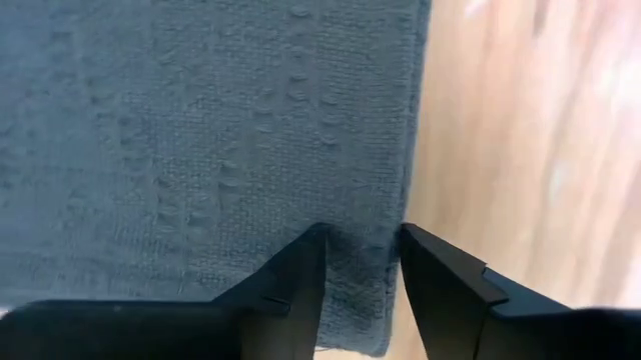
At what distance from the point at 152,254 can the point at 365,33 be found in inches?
4.07

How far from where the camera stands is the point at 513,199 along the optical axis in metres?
0.106

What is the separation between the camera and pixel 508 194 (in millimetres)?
106

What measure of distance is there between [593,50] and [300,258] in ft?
0.351

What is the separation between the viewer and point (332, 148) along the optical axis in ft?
0.344

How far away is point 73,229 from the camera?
4.46 inches

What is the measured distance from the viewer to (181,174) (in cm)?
10.9

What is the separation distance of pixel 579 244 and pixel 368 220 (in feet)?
0.239

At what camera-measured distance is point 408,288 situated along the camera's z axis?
94 mm

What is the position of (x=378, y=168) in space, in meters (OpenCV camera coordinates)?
(0.018, -0.005, 0.105)

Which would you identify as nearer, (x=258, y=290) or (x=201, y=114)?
(x=258, y=290)

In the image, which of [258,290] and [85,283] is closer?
[258,290]

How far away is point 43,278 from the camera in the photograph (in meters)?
0.115

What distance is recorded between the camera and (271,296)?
0.060 metres

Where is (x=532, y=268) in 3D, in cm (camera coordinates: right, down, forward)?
(7.2, 2.9, 11.1)

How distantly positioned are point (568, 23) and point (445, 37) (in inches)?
1.45

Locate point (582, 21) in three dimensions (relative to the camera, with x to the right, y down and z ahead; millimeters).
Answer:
(77, -49, 96)

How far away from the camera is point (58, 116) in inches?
4.19

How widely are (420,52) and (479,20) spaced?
0.019 meters

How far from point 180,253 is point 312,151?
0.059 metres

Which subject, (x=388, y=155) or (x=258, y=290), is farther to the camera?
(x=388, y=155)
